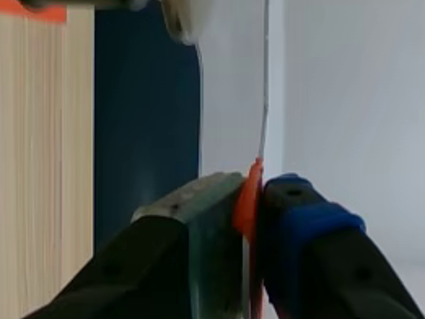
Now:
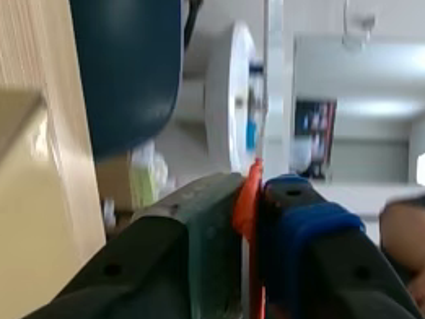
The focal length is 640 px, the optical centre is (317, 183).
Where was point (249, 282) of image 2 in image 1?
on the gripper
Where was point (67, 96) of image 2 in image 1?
out of view
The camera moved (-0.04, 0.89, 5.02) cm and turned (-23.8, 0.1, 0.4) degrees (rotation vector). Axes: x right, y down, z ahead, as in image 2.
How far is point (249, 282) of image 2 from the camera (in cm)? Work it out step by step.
Same point in image 1: it moves with the camera, so can't triangulate
Estimated depth ≈ 12.0 cm
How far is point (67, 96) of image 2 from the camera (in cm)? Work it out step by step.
Same point in image 1: out of view, so can't triangulate
Estimated depth ≈ 50.7 cm
